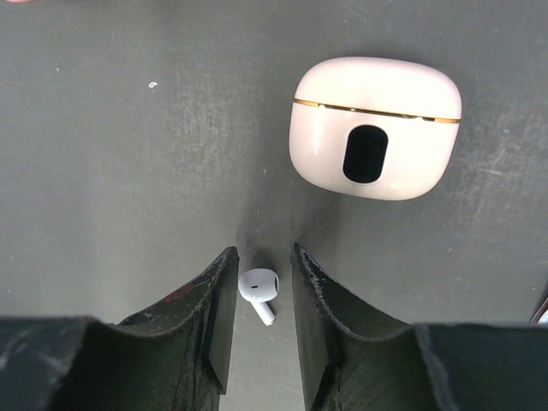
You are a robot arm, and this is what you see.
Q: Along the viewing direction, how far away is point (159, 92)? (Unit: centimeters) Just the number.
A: 14.2
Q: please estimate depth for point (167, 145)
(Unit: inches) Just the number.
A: 5.9
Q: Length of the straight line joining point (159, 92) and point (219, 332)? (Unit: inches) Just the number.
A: 4.0
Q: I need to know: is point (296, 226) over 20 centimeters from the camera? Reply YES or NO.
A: NO
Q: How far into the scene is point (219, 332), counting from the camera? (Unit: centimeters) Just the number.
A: 9.4
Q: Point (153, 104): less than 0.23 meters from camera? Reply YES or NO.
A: YES
